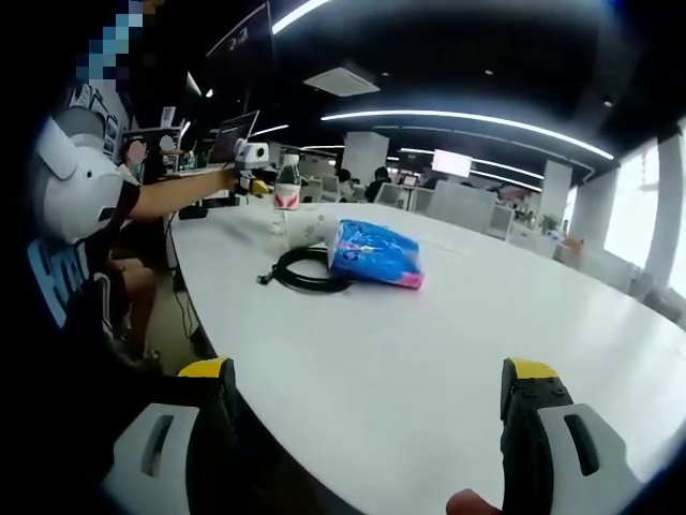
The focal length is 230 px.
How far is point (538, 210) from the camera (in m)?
4.294
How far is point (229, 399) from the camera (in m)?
0.073
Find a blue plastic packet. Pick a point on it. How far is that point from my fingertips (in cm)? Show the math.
Where the fingertips would meet: pixel (381, 355), depth: about 12.8 cm
Blue plastic packet: pixel (368, 251), depth: about 31.4 cm
Forward = object depth - fingertip depth = 31.4 - 12.8 = 18.6 cm
Right of the fingertips: about -0.4 cm
Down from the fingertips: about -7.1 cm
Distance = sqrt(forward^2 + right^2 + down^2) = sqrt(18.6^2 + (-0.4)^2 + (-7.1)^2) = 19.9 cm
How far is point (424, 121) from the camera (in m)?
4.446
